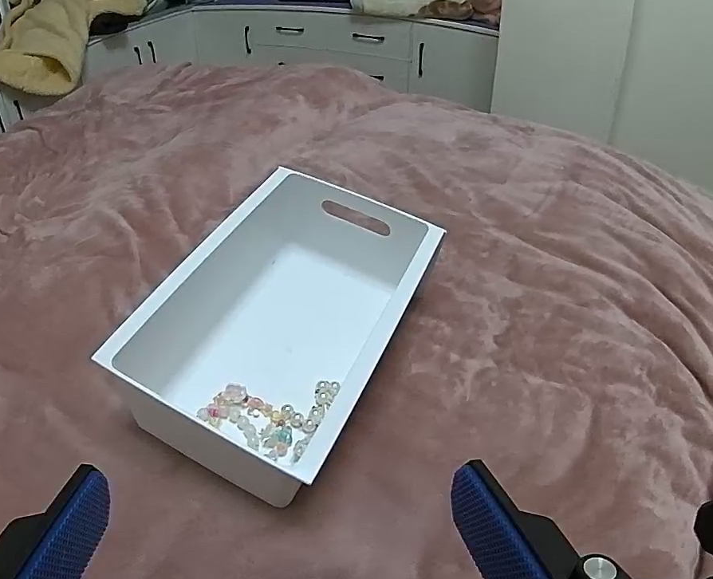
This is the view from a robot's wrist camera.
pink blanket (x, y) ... 549,234
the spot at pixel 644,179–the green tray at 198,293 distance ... Not in this picture
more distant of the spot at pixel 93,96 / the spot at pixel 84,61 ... The spot at pixel 84,61
